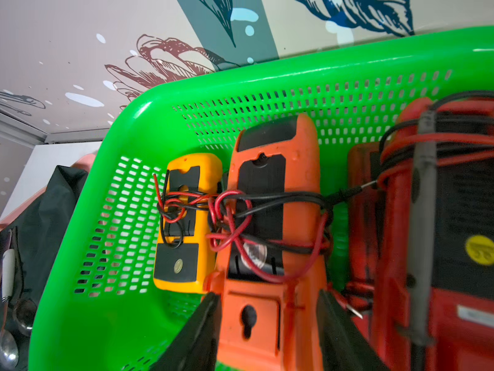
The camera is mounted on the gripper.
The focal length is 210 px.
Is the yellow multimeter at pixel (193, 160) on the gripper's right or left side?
Confirmed: left.
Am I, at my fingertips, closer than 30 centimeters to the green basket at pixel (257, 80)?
yes
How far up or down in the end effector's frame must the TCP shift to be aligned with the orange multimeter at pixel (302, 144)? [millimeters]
It's 43 millimeters up in the gripper's frame.
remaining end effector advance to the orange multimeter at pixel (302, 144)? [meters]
Roughly 0.088 meters ahead of the tips.
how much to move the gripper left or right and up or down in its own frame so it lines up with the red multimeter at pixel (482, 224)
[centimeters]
You'd move 10.4 centimeters to the right and 2.6 centimeters up.
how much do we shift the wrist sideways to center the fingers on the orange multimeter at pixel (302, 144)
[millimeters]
Around 25 millimeters to the right.
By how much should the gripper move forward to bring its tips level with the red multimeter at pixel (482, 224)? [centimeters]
2.0 centimeters.
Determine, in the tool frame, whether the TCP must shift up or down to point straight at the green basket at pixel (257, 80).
In the gripper frame, pointing straight at the green basket at pixel (257, 80) requires the gripper to move up.
